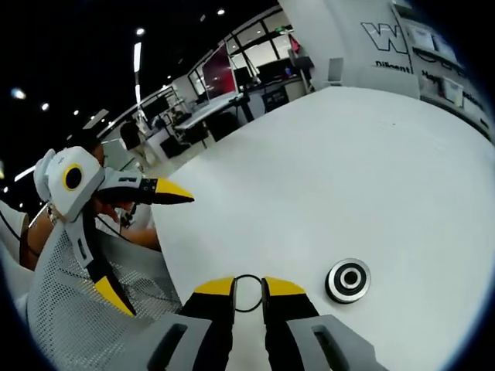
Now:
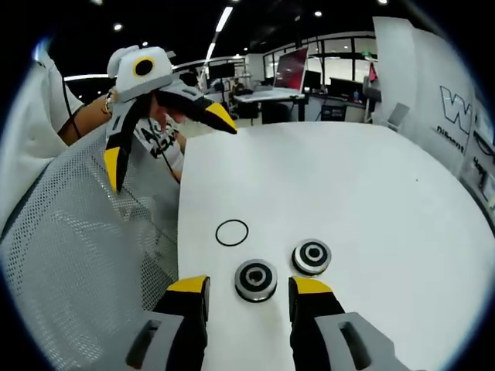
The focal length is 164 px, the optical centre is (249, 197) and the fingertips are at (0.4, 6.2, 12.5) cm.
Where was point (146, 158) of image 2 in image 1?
[121, 248]
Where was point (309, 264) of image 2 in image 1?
[346, 293]
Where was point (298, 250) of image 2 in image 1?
[331, 277]
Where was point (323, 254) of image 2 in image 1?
[361, 277]
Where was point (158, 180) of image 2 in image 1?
[143, 263]
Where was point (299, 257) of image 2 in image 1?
[333, 286]
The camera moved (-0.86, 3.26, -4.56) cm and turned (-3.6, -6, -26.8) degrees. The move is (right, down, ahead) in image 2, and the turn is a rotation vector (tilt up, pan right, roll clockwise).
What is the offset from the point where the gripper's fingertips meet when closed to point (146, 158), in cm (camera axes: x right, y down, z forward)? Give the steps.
Same point in image 1: (121, 248)
Lens distortion: too large to triangulate
Depth ≈ 25.2 cm
Right of the camera ≈ -18.9 cm
Down from the camera ≈ -7.2 cm
From the fingertips = (right, down, depth) − fingertips = (-18.9, -7.2, 25.2) − (0.4, 6.2, 12.5) = (-19.3, -13.4, 12.7) cm
Between the fingers? no
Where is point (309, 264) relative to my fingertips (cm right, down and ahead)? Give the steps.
Same point in image 1: (346, 293)
Lens distortion: too large to triangulate
Depth ≈ 14.9 cm
Right of the camera ≈ 6.1 cm
Down from the camera ≈ 6.9 cm
From the fingertips = (right, down, depth) − fingertips = (6.1, 6.9, 14.9) − (0.4, 6.2, 12.5) = (5.7, 0.7, 2.4) cm
Between the fingers? no
